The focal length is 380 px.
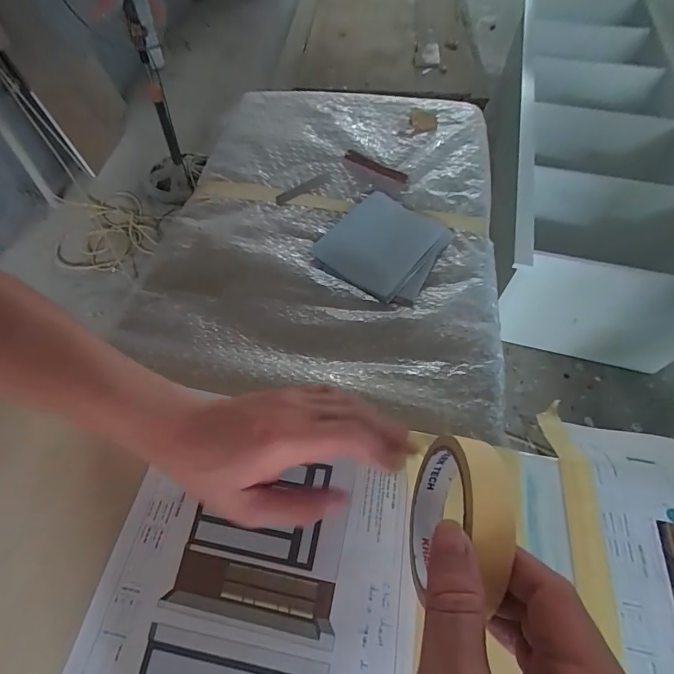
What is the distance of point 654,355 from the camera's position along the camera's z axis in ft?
4.362

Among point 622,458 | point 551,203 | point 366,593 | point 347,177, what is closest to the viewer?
point 366,593

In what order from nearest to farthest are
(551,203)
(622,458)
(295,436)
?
1. (295,436)
2. (622,458)
3. (551,203)

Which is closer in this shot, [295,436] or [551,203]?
[295,436]

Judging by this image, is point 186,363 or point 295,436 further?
point 186,363

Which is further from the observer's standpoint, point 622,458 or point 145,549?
point 622,458

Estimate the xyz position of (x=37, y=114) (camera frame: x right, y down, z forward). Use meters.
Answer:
(-1.244, -0.918, 1.548)

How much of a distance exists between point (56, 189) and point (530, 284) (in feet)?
6.529

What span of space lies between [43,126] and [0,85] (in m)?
0.170

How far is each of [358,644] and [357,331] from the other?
10.61 inches

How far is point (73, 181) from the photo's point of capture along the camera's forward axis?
1.662m

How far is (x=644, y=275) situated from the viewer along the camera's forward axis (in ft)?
3.761

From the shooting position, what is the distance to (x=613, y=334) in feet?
4.242

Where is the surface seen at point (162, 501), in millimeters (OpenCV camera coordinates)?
(-131, 122, 266)

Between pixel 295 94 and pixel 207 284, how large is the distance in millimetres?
445

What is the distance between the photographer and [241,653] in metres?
0.221

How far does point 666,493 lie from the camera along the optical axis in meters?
0.296

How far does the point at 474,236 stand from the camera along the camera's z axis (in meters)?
0.504

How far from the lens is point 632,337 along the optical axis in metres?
1.290

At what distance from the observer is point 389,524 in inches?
10.65

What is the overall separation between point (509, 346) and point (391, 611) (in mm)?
1293

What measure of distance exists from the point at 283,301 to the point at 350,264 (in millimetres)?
94

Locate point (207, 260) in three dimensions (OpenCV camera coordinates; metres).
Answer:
(-0.160, -0.093, 0.462)
